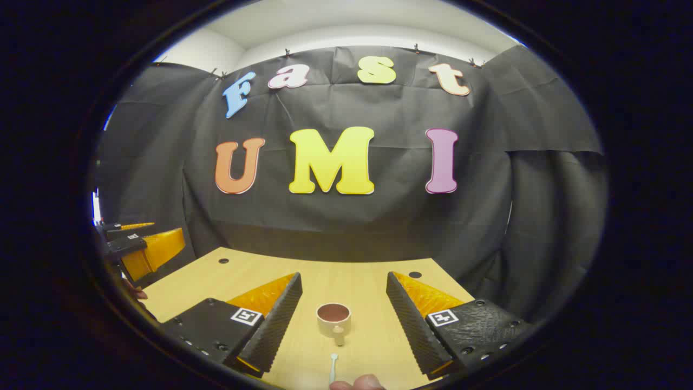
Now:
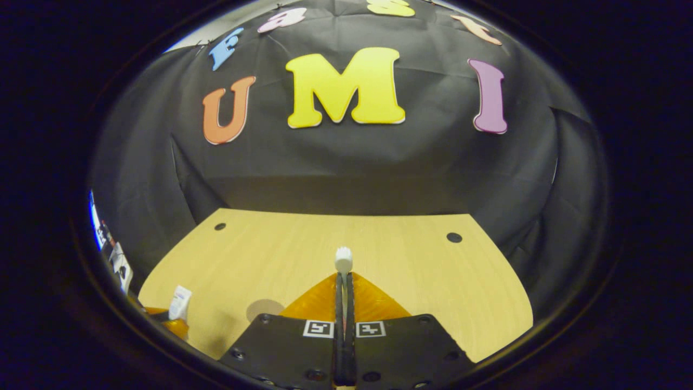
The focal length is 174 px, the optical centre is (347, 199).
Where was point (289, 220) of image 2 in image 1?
[284, 262]
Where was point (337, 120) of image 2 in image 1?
[325, 190]
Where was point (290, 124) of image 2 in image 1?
[291, 190]
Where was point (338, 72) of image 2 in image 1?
[328, 149]
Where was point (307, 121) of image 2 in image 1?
[304, 189]
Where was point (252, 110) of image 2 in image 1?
[261, 170]
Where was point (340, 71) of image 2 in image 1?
[330, 149]
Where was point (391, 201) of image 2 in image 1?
[364, 251]
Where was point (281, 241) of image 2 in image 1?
[279, 277]
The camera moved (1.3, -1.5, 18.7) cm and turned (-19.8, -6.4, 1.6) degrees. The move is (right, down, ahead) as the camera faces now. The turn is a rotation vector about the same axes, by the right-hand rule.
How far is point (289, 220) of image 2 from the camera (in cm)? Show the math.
In image 1: (284, 262)
Lens distortion: too large to triangulate
Estimated depth ≈ 56.5 cm
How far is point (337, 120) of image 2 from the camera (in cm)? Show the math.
In image 1: (325, 190)
Lens distortion: too large to triangulate
Estimated depth ≈ 45.3 cm
